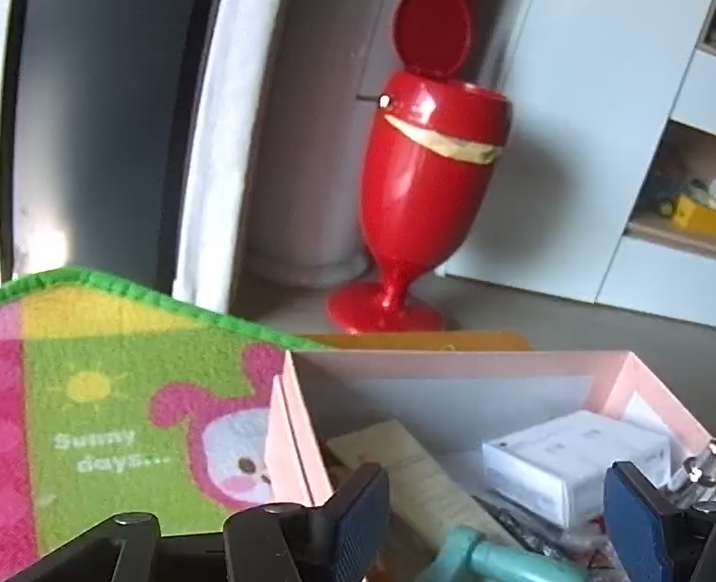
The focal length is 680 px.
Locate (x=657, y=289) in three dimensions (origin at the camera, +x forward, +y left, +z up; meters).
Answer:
(1.783, -0.834, 0.007)

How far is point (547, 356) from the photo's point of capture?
1.102ft

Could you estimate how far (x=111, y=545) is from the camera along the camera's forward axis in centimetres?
9.1

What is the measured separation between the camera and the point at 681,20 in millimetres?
1407

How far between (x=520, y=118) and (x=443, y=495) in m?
1.412

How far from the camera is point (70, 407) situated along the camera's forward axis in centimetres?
32.2

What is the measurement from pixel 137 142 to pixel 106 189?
110mm

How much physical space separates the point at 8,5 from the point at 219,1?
38.6 centimetres

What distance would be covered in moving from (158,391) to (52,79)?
94.4 cm

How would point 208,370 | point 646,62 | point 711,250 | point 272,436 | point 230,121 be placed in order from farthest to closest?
point 711,250 > point 646,62 > point 230,121 > point 208,370 > point 272,436

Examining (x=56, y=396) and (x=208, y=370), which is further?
(x=208, y=370)

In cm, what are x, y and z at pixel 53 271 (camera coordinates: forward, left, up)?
(39.6, 19.2, 1.3)

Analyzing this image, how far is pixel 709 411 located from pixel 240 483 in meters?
1.487

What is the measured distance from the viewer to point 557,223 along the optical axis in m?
1.684

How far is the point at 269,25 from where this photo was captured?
1051 millimetres

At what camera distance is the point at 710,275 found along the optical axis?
1759mm

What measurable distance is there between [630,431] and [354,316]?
3.525 ft

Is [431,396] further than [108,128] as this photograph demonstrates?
No

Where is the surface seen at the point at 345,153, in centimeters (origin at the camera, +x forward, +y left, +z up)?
(139.5, 3.0, 28.2)

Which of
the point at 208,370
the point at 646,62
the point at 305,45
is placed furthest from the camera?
the point at 646,62

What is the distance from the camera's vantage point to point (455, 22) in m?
1.285

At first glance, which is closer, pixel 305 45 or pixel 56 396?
pixel 56 396

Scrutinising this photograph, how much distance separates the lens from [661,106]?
1.518 metres
